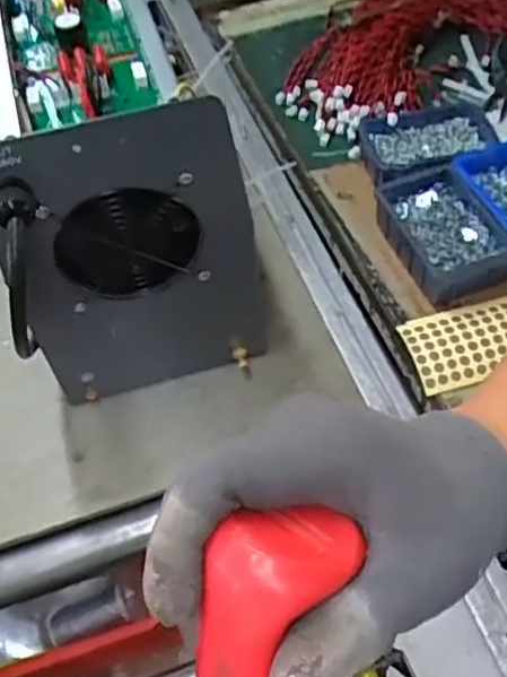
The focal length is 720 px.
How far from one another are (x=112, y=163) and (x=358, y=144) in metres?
0.452

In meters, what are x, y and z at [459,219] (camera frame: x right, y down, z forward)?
(0.213, -0.123, 0.745)

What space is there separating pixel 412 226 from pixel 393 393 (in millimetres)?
187

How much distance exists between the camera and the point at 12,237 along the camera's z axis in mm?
487

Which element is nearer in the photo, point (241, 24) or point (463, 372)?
point (463, 372)

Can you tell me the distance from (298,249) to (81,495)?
36.2 centimetres

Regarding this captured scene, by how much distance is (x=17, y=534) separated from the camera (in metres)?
0.639

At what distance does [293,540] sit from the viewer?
0.205 meters

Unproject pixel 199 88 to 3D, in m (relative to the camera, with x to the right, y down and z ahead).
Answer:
(-0.078, -0.359, 1.050)

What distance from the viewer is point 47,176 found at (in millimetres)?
503

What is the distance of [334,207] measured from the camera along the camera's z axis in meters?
0.844

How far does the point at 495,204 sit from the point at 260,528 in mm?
641

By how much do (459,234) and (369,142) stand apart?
0.184 metres

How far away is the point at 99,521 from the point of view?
64.7 cm

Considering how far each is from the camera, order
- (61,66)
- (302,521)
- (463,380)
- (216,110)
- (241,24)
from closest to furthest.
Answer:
1. (302,521)
2. (216,110)
3. (61,66)
4. (463,380)
5. (241,24)

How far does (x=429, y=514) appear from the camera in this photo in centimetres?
21.7

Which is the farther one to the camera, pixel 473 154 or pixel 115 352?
pixel 473 154

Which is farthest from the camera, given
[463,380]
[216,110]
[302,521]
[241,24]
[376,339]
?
[241,24]

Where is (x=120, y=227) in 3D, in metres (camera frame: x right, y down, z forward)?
(-0.102, -0.084, 0.556)

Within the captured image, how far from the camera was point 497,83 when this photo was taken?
37.31 inches

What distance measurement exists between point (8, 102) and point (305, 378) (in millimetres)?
353

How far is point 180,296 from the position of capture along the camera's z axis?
622 mm

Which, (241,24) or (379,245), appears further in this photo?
(241,24)
